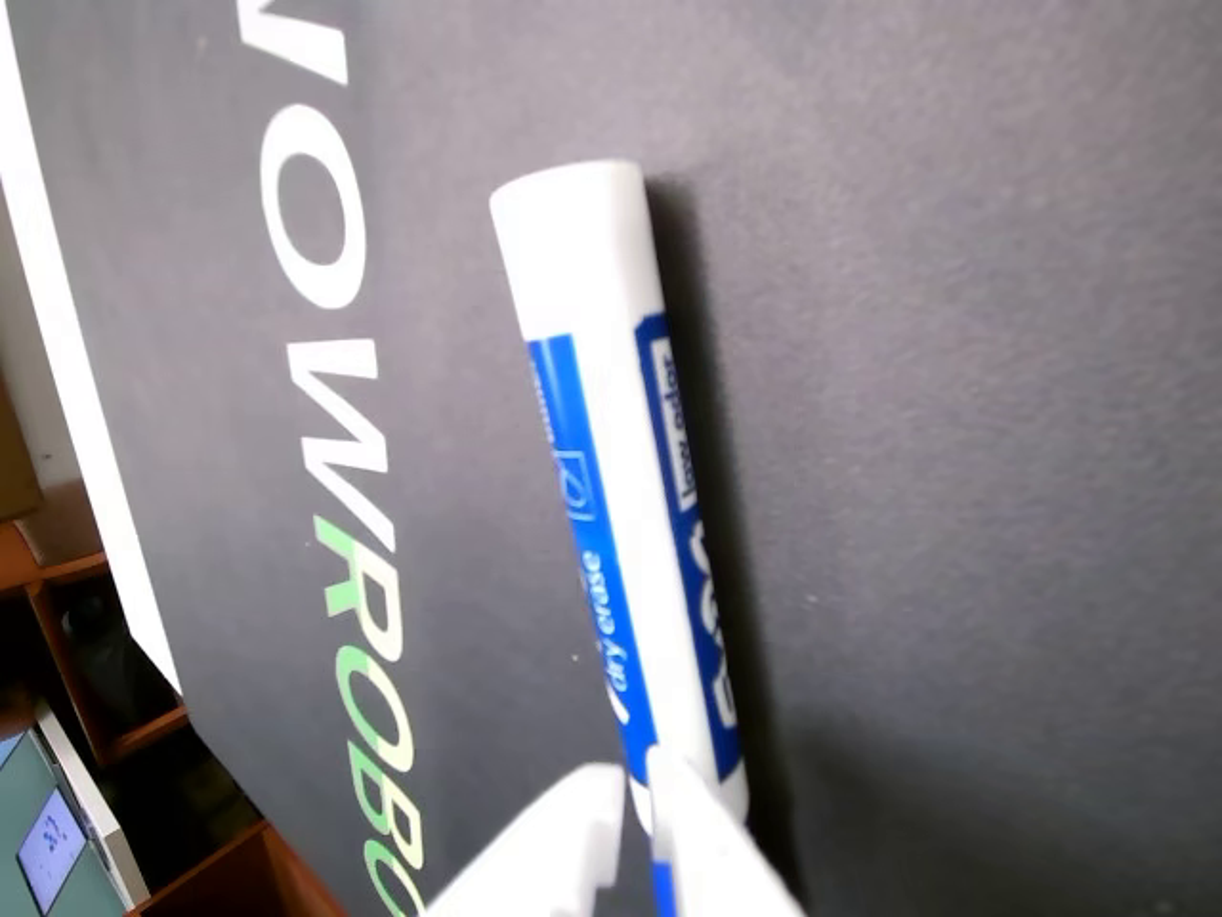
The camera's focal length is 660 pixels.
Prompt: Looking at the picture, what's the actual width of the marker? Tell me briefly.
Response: The true width of the marker is 0.017m.

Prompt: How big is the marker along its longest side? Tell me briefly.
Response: From one end to the other, the marker is roughly 0.074m.

